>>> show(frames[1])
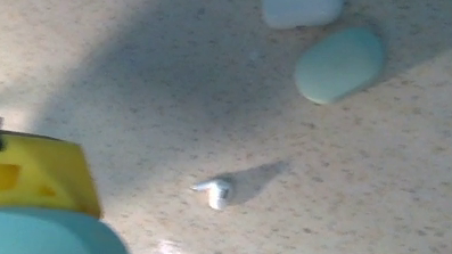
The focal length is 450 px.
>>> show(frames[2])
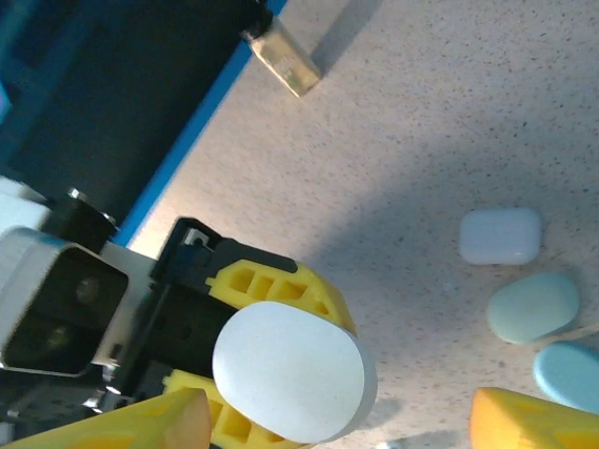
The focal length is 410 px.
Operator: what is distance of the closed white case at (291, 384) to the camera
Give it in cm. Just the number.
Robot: 13.5
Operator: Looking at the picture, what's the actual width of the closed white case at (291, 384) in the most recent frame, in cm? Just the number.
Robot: 4.0
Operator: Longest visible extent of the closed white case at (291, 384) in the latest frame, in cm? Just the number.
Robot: 6.1
